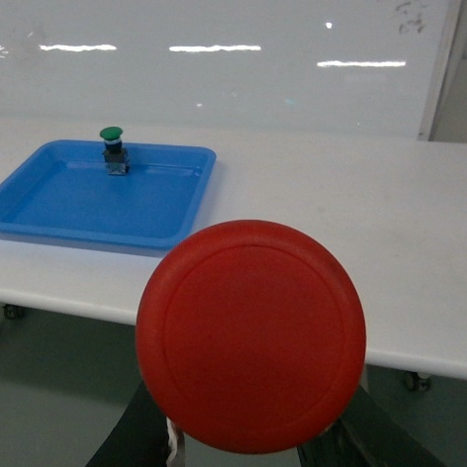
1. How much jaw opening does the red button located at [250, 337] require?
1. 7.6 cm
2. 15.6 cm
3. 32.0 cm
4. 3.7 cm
4.
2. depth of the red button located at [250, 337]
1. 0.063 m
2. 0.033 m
1.
